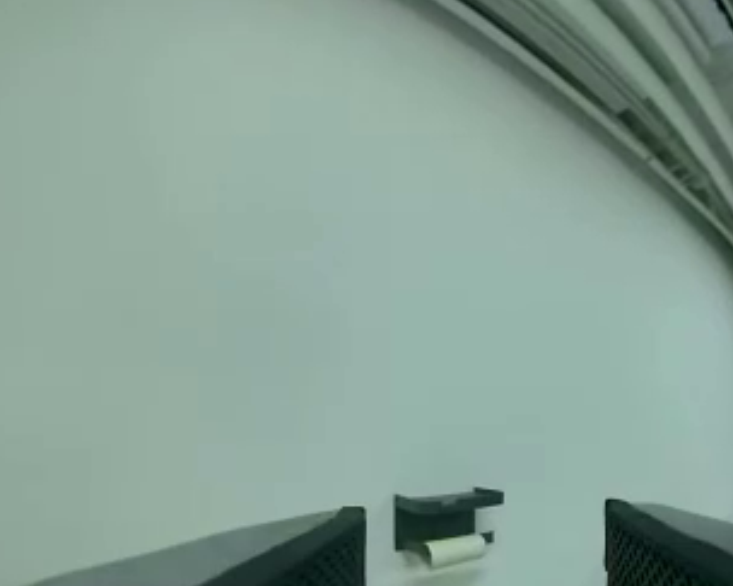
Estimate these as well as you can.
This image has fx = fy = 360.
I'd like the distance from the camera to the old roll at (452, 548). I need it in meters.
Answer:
0.474 m
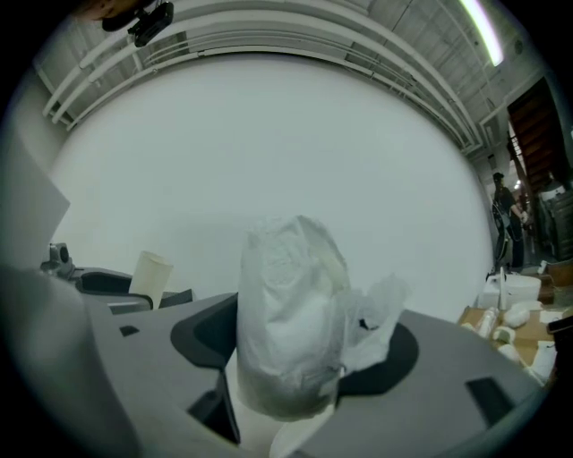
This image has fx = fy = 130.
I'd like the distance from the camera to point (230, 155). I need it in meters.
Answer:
0.323 m
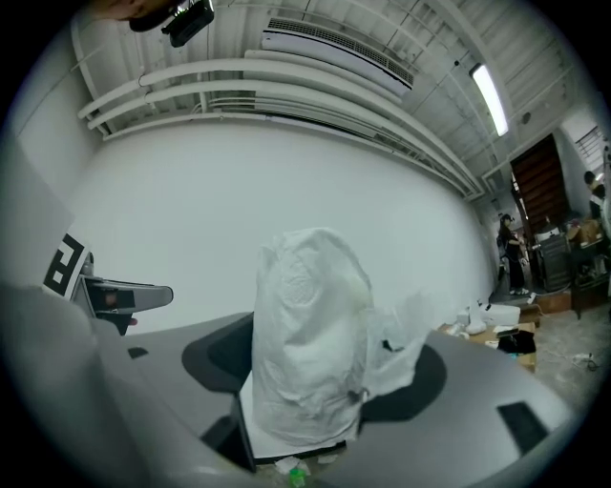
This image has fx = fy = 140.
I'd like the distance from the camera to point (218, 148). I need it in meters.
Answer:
0.841 m
